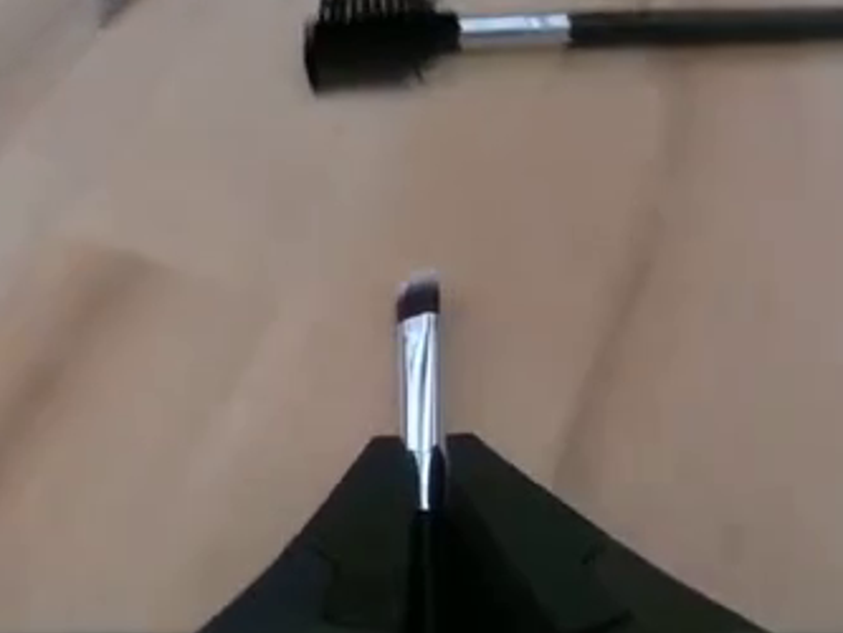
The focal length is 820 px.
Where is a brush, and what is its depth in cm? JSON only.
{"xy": [380, 31], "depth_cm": 12.7}
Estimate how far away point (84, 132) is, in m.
0.125
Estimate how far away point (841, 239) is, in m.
0.103
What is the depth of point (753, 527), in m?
0.089
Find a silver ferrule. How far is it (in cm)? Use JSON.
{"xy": [537, 29], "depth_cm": 12.4}
